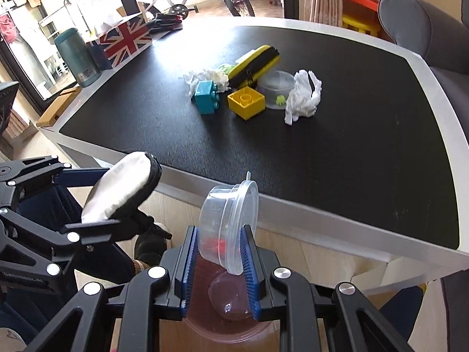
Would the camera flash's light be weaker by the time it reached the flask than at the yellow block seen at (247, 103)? Yes
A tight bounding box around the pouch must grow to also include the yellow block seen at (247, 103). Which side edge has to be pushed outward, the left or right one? Right
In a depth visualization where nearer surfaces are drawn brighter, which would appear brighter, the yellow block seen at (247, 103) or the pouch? The pouch
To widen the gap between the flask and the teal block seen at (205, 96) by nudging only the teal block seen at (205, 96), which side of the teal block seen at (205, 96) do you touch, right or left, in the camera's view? Left
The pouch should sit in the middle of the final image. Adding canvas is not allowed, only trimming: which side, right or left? Right
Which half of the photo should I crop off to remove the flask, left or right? Left
